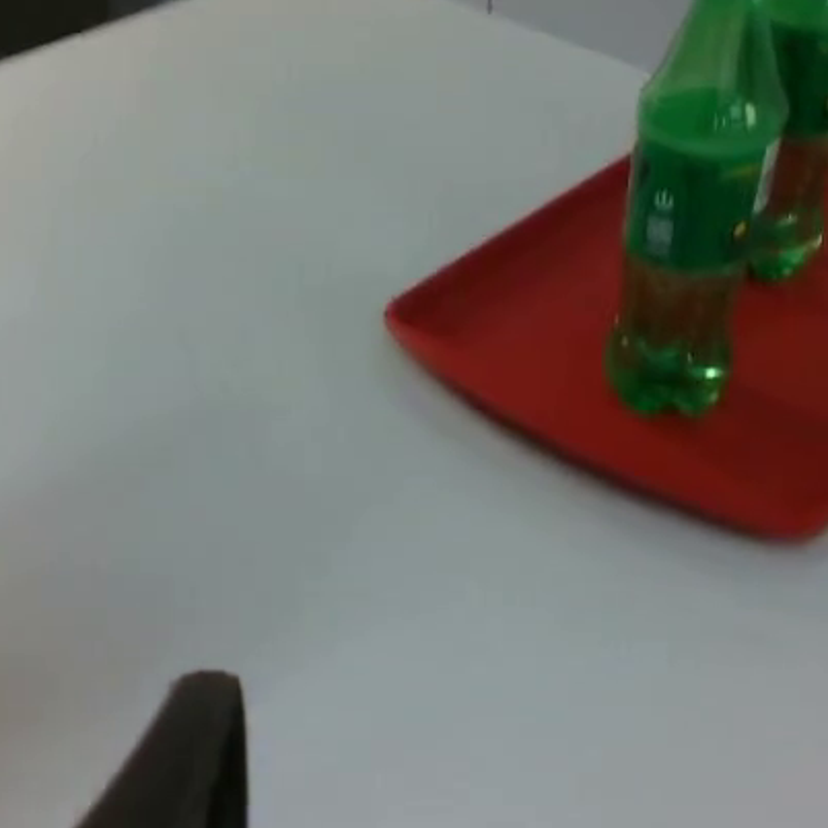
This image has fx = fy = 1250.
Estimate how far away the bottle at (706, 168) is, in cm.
52.5
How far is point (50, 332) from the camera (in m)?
0.722
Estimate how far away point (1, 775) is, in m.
0.492
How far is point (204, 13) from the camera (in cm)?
107.6
